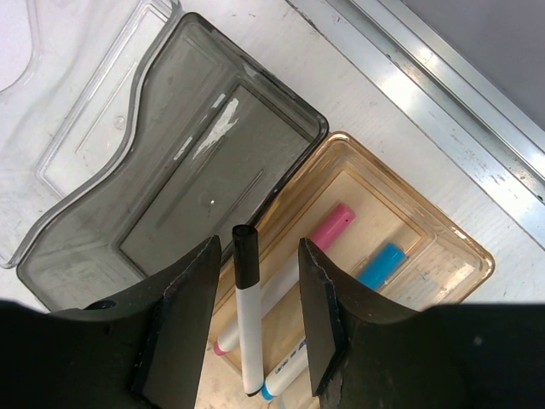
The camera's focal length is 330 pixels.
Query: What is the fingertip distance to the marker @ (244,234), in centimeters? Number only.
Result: 0.8
